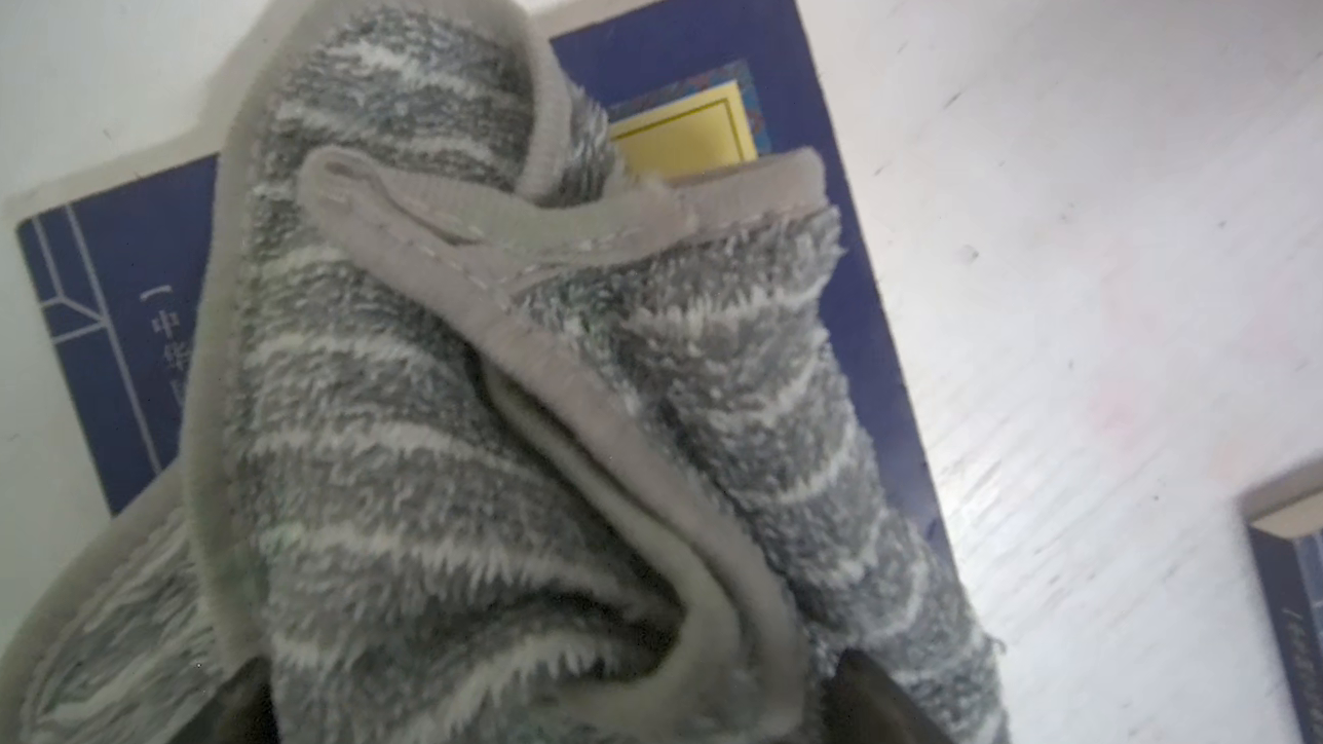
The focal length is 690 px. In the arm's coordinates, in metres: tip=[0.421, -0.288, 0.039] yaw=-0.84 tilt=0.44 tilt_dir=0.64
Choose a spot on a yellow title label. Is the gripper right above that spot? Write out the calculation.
Yellow title label: at (692, 133)
Going straight down, the gripper lands at: (561, 594)
Gap right in the picture ≈ 0.022 m
Gap up in the picture ≈ 0.076 m
Picture right, in the arm's axes = (cos(yaw), sin(yaw)) = (cos(-0.84), sin(-0.84)) = (0.667, -0.745)
Picture up, in the arm's axes = (-sin(yaw), cos(yaw)) = (0.745, 0.667)
Move = gap right × picture right + gap up × picture up = 0.022 × (0.667, -0.745) + 0.076 × (0.745, 0.667) = (0.071, 0.034) m
New position = tip + move = (0.421, -0.288) + (0.071, 0.034) = (0.492, -0.254) m
Length of the move = √(0.071² + 0.034²) = 0.079 m
Lined up (within 0.02 m)? 0.079 ≥ 0.02, so no
